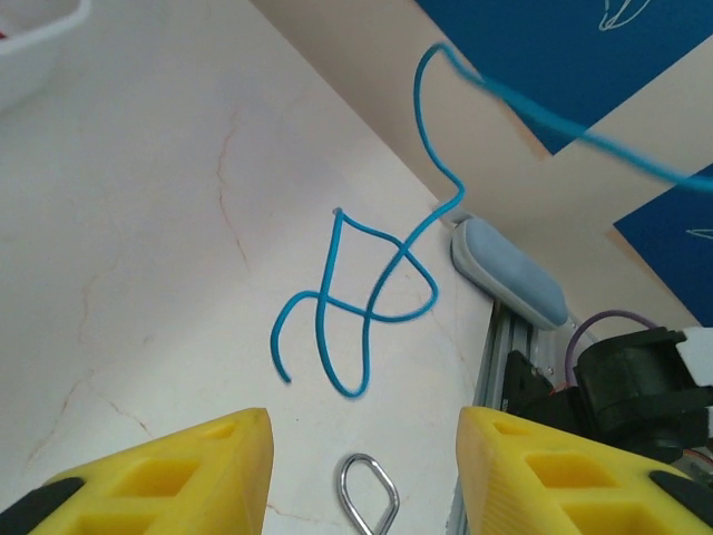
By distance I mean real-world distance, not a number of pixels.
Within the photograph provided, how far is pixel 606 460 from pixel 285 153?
379mm

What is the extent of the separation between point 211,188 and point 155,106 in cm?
7.9

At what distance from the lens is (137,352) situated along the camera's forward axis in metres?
0.224

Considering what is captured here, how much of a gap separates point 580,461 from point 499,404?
14.22 inches

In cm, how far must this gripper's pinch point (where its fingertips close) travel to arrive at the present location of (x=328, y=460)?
18.7

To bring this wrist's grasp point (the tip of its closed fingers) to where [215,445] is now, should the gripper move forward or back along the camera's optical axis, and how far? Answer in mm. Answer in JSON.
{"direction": "back", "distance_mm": 20}

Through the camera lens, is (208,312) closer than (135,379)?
No

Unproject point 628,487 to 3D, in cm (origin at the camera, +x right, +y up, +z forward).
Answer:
(3.7, -3.0, 5.9)

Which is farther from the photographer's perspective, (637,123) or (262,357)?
(637,123)

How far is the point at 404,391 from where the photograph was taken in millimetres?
335

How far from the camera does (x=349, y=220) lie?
1.353ft

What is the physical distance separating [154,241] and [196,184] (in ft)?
0.213

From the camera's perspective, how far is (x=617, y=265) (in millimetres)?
606

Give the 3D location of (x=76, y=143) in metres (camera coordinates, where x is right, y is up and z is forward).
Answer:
(-0.173, 0.076, 0.266)

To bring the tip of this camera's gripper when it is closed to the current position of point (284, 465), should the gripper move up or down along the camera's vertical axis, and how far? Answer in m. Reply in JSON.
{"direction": "down", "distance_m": 0.075}

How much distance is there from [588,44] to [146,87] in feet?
1.536

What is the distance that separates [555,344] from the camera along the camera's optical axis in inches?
21.74

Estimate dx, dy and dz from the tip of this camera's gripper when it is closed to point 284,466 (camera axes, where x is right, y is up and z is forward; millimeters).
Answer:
(-42, -76, 148)

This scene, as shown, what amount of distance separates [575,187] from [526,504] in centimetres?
59.6

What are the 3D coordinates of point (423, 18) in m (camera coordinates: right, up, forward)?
(0.082, 0.305, 0.534)

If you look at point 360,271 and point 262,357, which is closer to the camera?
point 262,357

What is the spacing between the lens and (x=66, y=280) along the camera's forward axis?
22.0 centimetres

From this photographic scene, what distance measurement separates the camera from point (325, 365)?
30.0cm

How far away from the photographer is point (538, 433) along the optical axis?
3.02 inches

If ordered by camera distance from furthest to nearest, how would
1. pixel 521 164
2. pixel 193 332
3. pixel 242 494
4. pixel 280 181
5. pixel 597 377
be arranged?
pixel 521 164 → pixel 280 181 → pixel 597 377 → pixel 193 332 → pixel 242 494

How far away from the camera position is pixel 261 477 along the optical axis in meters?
0.086

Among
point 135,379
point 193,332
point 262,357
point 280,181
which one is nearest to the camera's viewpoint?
point 135,379
